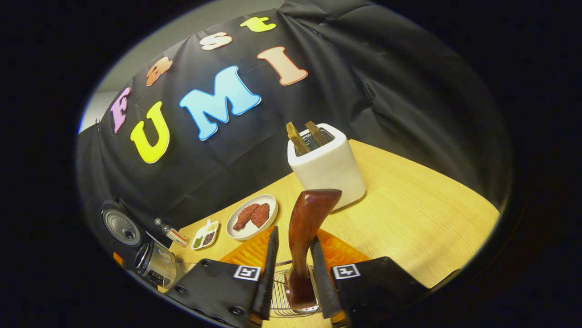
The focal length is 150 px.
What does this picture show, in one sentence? It shows a gripper around a glossy brown handle at a wooden table set with food and a kitchen appliance, in front of a black cloth with colorful letters.
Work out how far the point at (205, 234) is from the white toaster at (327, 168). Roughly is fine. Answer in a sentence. They're about 0.56 m apart.
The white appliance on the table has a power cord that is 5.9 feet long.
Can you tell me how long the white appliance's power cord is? 5.9 feet
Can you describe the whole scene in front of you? I'm looking through a round, wide-angle view at a light wooden table with a white toaster, a plate of reddish-brown food and a small divided dish on it. A glossy brown handle stands between my gripper fingers. Behind the table, a black cloth carries colorful letters spelling "Fast UMI".
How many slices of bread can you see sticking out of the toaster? Two slices
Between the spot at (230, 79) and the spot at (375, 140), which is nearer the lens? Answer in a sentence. The spot at (230, 79) is closer to the camera.
